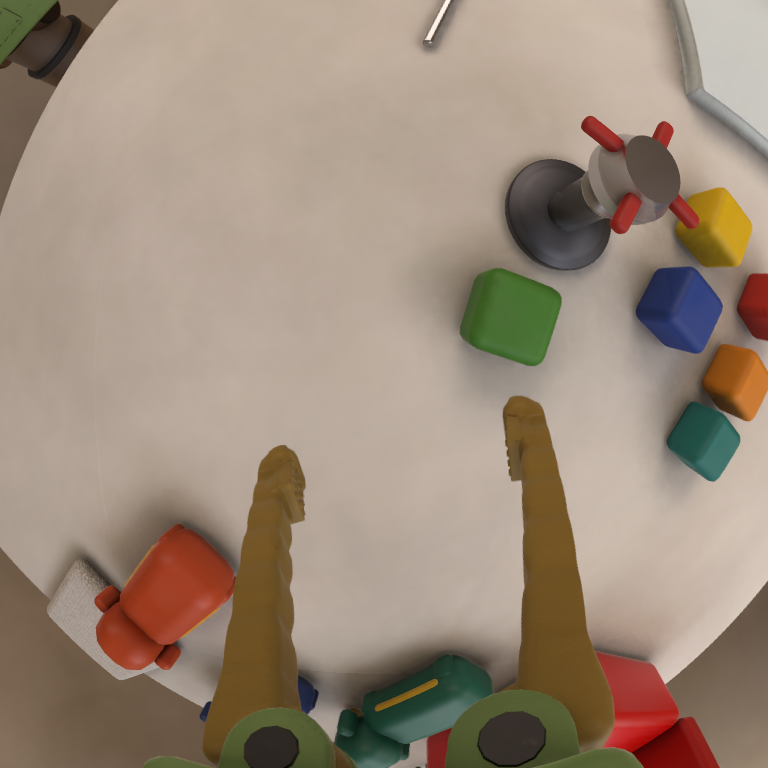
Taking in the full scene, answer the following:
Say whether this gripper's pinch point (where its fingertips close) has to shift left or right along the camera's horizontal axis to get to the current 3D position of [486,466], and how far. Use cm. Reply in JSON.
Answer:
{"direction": "right", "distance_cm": 6.8}

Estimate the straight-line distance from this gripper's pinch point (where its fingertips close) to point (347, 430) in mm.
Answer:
95

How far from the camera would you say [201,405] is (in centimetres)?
26.2

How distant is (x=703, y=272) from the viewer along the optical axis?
21.6 centimetres

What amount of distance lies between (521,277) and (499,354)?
0.147ft

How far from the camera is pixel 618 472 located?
0.258 metres

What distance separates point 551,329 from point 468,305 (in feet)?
0.179

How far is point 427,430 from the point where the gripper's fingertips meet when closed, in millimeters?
89

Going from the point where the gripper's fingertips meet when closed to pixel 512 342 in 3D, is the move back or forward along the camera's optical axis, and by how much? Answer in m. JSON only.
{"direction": "forward", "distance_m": 0.022}

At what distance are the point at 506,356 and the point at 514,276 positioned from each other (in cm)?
4.5

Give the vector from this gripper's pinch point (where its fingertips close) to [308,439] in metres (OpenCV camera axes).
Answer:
(-0.063, 0.011, 0.092)

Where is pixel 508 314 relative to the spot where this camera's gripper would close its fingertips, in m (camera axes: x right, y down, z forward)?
(0.059, -0.067, 0.018)

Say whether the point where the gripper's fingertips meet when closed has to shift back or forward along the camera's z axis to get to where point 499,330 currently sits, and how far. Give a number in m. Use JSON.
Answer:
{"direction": "forward", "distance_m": 0.021}

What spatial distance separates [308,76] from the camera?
0.201 metres

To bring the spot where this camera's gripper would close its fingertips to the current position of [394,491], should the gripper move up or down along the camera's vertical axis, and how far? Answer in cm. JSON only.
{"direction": "down", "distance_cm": 5.2}

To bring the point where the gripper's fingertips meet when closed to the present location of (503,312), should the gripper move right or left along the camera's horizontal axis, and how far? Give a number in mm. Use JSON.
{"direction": "right", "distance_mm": 56}

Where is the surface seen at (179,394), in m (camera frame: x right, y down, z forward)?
(-0.162, 0.008, 0.261)

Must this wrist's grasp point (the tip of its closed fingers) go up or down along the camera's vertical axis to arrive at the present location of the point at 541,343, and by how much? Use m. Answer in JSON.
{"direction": "up", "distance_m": 0.052}

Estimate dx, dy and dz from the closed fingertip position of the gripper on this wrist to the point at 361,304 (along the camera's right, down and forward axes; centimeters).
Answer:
(-2.3, -8.2, 6.9)

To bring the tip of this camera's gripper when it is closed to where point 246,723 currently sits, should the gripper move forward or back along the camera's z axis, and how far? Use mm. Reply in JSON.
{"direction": "back", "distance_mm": 132}
